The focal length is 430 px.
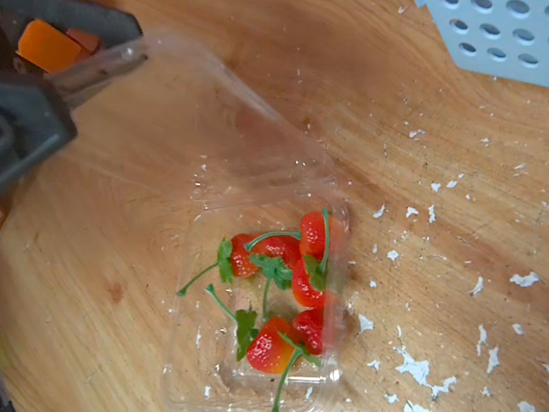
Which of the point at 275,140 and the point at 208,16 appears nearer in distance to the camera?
the point at 275,140

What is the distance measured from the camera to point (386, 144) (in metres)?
0.235

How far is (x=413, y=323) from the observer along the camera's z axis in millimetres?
190

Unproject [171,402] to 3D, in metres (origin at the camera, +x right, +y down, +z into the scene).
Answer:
(-0.059, 0.110, 0.266)

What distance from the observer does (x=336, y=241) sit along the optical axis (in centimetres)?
22.0

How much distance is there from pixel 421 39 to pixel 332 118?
0.221 ft

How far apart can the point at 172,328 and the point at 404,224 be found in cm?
16.3

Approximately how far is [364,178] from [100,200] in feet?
0.775

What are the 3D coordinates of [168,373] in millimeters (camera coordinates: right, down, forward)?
(-62, 97, 275)

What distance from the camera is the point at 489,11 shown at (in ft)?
0.540

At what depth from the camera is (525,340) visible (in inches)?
6.17

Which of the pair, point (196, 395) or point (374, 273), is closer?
point (374, 273)

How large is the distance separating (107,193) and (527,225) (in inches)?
12.55

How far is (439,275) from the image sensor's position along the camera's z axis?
0.624 ft

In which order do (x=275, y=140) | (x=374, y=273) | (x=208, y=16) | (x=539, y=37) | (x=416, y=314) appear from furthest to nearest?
(x=208, y=16), (x=275, y=140), (x=374, y=273), (x=416, y=314), (x=539, y=37)

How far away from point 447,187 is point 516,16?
77mm

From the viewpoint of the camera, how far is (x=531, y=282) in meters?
0.163

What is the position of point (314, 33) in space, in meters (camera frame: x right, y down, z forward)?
(0.029, -0.108, 0.301)

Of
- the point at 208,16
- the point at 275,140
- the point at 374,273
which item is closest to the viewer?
the point at 374,273

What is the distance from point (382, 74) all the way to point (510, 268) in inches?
5.29

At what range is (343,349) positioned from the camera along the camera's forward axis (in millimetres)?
208

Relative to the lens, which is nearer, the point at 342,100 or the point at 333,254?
the point at 333,254

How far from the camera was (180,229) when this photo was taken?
315 mm
